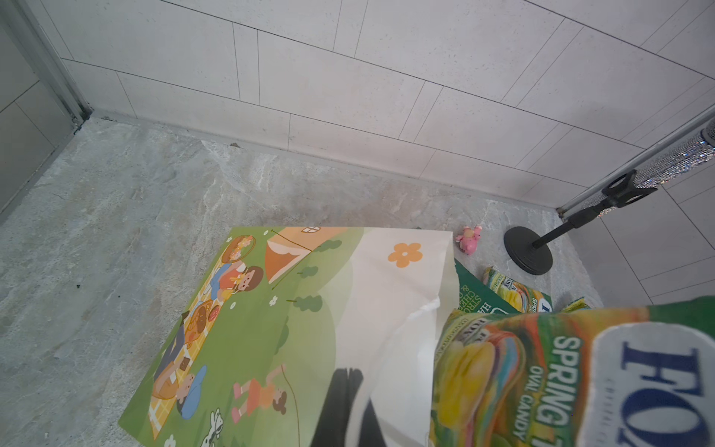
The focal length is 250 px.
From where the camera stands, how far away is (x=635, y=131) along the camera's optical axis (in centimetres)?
53.4

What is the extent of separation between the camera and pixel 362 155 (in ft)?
1.939

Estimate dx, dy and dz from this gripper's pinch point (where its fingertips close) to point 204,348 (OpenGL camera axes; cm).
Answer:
(-10.8, -2.9, -9.7)

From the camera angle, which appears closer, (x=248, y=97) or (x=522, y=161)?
(x=248, y=97)

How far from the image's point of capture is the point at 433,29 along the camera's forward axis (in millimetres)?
395

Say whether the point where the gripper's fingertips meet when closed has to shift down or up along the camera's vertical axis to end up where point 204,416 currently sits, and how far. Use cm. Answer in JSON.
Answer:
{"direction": "down", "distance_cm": 5.0}

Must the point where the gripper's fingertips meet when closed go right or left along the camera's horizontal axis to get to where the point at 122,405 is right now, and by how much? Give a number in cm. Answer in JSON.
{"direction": "left", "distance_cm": 25.9}

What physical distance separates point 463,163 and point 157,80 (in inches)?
26.12

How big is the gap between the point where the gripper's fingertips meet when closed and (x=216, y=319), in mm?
155

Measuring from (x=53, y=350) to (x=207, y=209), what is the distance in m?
0.247

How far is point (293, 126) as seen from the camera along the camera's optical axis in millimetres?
534

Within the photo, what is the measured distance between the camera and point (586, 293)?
580mm

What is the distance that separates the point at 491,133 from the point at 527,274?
0.306 metres

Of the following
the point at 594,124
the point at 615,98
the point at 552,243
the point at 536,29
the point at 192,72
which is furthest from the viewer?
the point at 552,243

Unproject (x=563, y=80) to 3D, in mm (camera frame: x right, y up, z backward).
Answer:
(396, 268, -452)

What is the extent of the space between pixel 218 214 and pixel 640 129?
2.869 feet

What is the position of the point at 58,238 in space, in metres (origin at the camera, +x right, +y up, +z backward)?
(-0.409, 0.000, -0.353)

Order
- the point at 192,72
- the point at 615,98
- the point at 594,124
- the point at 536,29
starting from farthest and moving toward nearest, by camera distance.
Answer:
the point at 594,124 > the point at 615,98 > the point at 192,72 > the point at 536,29

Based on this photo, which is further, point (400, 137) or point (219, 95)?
point (400, 137)

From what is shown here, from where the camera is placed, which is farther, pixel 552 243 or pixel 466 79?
pixel 552 243

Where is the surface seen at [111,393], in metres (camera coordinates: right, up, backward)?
(-0.275, -0.170, -0.291)

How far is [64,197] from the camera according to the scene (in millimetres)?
382

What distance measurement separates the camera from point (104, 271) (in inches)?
13.70

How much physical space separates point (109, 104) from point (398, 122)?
1.899 ft

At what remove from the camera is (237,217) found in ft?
1.445

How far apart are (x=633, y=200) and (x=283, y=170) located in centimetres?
65.0

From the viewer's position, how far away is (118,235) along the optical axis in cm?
37.5
